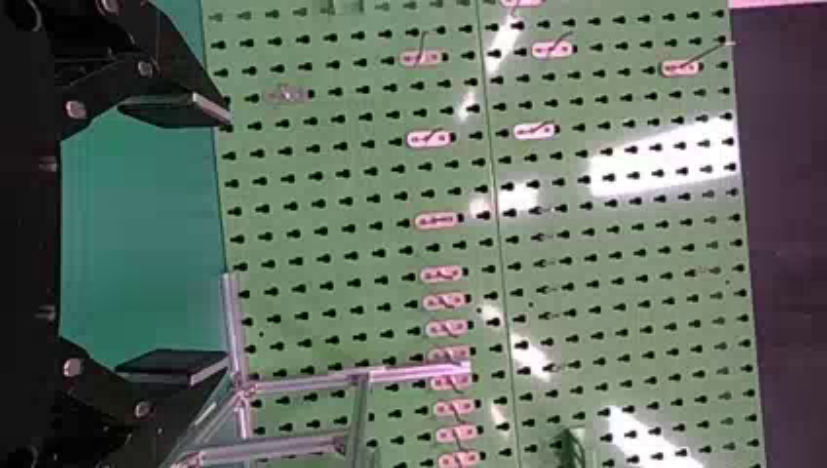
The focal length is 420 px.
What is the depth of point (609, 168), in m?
0.80
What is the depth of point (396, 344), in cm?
77.3
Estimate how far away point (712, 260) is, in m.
0.81
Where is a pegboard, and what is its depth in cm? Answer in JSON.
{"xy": [574, 231], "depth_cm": 79.4}
